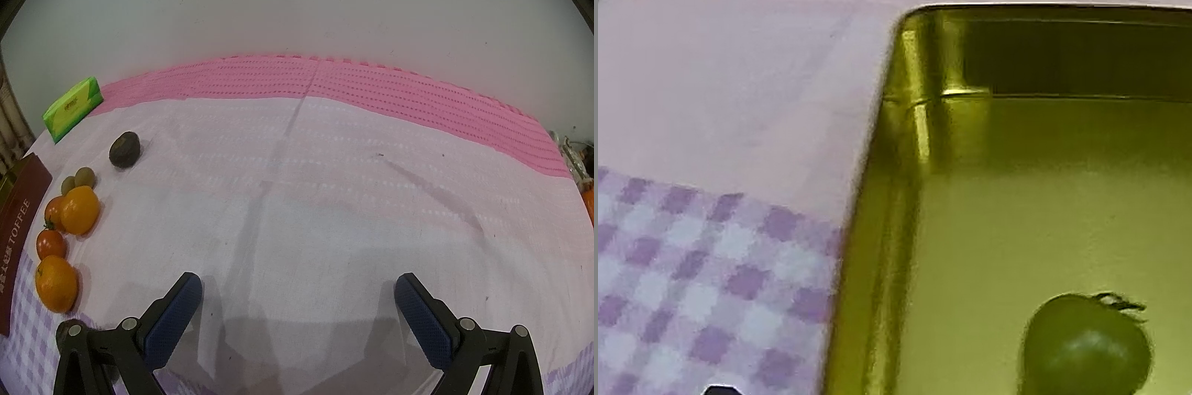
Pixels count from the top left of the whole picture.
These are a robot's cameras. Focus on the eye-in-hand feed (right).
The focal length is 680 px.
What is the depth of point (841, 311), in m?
0.171
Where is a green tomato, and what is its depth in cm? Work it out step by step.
Location: (1087, 361)
Edge pixels: (1019, 358), (1148, 378)
Size in the image = sqrt((1148 - 1019)^2 + (378 - 358)^2) = 131 px
Actual size: about 3.6 cm
Distance = focal length * actual size / size in the image = 680 * 3.6 / 131 = 18.7 cm
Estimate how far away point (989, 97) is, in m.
0.271
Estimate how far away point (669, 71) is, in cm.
30.2
